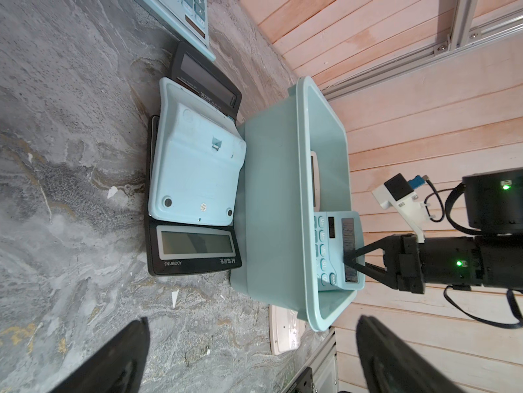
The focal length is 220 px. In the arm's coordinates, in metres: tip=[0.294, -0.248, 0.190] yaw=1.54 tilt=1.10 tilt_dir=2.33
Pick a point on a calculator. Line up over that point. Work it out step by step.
Calculator: pixel (337, 225)
Spot straight below the gripper: (94, 289)
Gap right in the picture: about 0.290 m
Gap up in the picture: about 0.068 m
Picture right, in the arm's axes = (cos(yaw), sin(yaw)) = (cos(1.54), sin(1.54)) = (0.031, 1.000)
Picture up, in the arm's axes = (-sin(yaw), cos(yaw)) = (-1.000, 0.031)
Move = gap right * picture right + gap up * picture up = 0.290 * (0.031, 1.000) + 0.068 * (-1.000, 0.031) = (-0.059, 0.292) m
Target = tip + move = (0.294, -0.248) + (-0.059, 0.292) = (0.235, 0.044) m
Length of the move = sqrt((-0.059)^2 + 0.292^2) = 0.298 m
Lined up before moving (within 0.02 m)? 0.298 >= 0.02, so no
